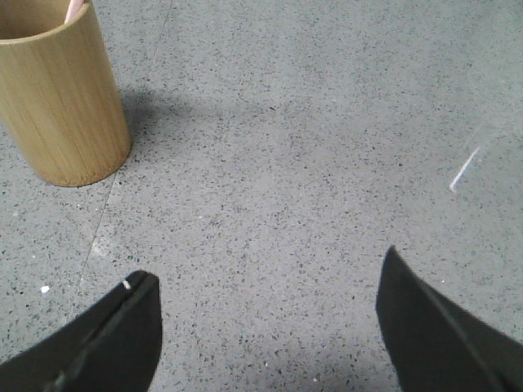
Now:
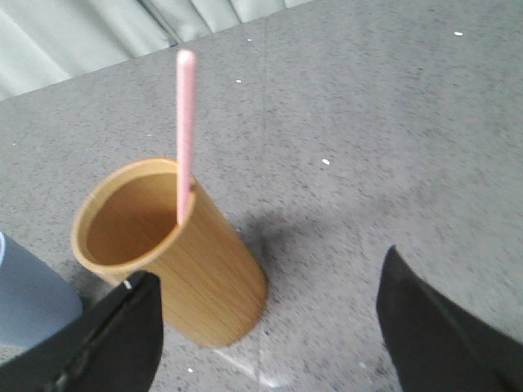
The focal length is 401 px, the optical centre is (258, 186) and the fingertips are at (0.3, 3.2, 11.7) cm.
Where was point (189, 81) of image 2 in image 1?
out of view
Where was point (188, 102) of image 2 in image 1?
out of view
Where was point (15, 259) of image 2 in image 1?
out of view
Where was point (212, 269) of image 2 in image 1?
[85, 90]
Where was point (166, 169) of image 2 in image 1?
out of view
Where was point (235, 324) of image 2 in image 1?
[92, 164]
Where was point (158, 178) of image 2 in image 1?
out of view
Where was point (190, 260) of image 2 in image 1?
[66, 64]
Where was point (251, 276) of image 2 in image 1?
[119, 127]
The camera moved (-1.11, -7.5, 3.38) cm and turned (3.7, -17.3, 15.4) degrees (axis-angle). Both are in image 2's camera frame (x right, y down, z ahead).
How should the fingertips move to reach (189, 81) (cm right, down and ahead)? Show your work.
Same point in image 1: out of view, so can't triangulate
Depth by eye ≈ 17.1 cm
Right of the camera = (x - centre x) * depth / focal length = (189 - 258) * 17.1 / 401 = -2.9 cm
Down from the camera = (y - centre y) * depth / focal length = (81 - 186) * 17.1 / 401 = -4.5 cm
From the fingertips = (right, down, depth) - fingertips = (-2.9, -4.5, 17.1) - (0.3, 3.2, 11.7) = (-3.2, -7.7, 5.4) cm
Between the fingers? no
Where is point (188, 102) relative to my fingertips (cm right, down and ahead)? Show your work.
Same point in image 1: out of view, so can't triangulate
Depth by eye ≈ 18.1 cm
Right of the camera = (x - centre x) * depth / focal length = (188 - 258) * 18.1 / 401 = -3.2 cm
Down from the camera = (y - centre y) * depth / focal length = (102 - 186) * 18.1 / 401 = -3.8 cm
From the fingertips = (right, down, depth) - fingertips = (-3.2, -3.8, 18.1) - (0.3, 3.2, 11.7) = (-3.5, -7.0, 6.4) cm
Between the fingers? no
